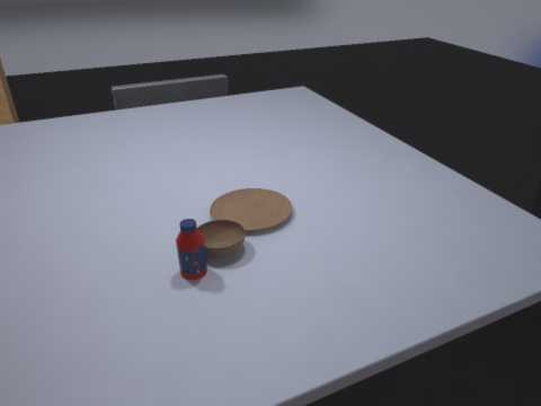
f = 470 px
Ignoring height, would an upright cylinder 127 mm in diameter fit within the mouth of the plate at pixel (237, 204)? Yep
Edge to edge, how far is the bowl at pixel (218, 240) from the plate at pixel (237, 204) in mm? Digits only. 14
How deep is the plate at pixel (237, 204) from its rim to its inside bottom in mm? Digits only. 12
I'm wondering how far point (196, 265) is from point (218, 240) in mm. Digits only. 130
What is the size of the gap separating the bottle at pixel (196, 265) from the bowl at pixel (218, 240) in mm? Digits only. 7
